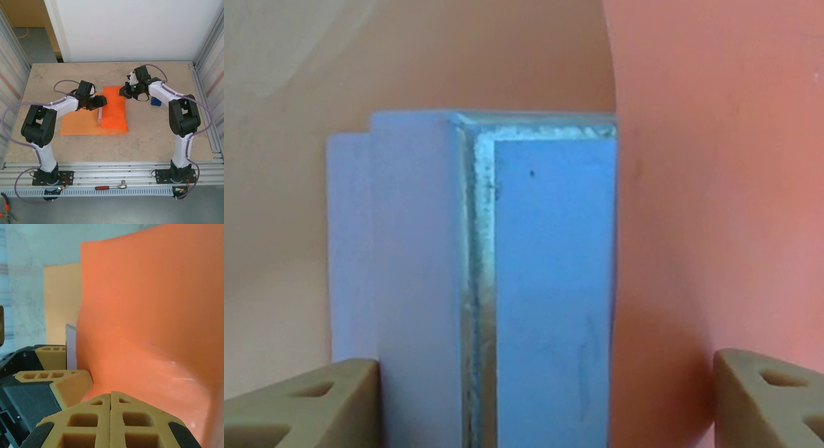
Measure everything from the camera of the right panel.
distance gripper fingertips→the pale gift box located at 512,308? roughly 1.4 in
